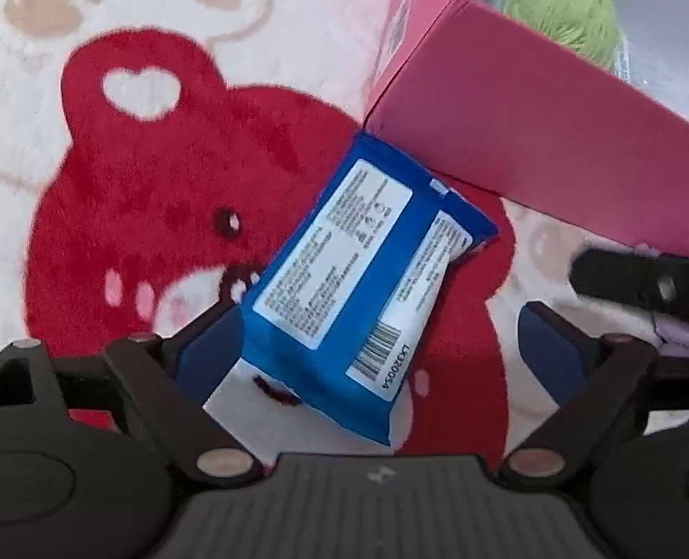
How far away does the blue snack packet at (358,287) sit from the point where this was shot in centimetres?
21.8
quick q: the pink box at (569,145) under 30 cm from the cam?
Yes.
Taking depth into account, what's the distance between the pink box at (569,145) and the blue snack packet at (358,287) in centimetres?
11.7
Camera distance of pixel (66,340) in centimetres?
18.8
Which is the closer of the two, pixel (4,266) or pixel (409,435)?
pixel (4,266)
